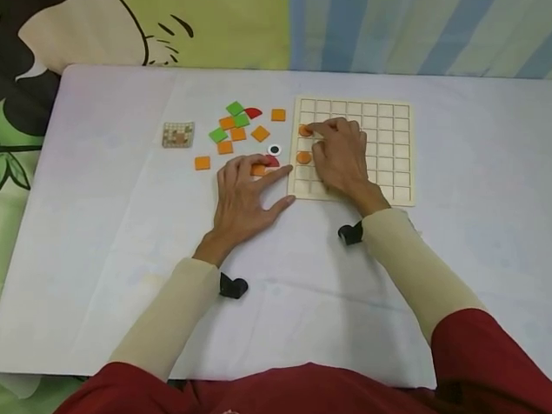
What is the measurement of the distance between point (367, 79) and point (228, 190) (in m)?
0.36

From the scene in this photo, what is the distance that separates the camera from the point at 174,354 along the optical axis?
51.0 cm

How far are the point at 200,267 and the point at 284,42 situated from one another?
43.2cm

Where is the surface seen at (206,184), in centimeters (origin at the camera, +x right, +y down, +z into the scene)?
(-12.1, -4.5, 72.0)

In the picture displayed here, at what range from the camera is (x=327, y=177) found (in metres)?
0.65

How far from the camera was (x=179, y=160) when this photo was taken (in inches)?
28.66

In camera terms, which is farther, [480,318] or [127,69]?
[127,69]

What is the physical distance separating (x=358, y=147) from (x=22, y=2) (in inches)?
22.86

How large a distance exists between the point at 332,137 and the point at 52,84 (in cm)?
53.2

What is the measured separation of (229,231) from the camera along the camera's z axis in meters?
0.64

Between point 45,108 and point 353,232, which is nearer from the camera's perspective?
point 353,232

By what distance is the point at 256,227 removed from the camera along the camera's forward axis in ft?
2.17

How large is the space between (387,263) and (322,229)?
172 mm

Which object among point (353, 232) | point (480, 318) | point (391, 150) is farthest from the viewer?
point (391, 150)

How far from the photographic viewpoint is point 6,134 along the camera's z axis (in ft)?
2.22

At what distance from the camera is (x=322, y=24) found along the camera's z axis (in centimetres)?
61.9

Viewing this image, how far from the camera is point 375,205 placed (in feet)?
1.91

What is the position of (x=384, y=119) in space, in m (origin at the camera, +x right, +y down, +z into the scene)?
(0.201, -0.180, 0.734)

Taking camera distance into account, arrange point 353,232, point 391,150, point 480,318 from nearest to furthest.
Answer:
point 480,318
point 353,232
point 391,150

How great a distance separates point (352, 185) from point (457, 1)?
33.8cm

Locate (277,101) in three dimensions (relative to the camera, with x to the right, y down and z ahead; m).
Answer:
(0.004, -0.220, 0.748)

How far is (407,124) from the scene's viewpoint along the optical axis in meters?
0.73

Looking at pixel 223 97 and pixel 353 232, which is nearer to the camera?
pixel 353 232
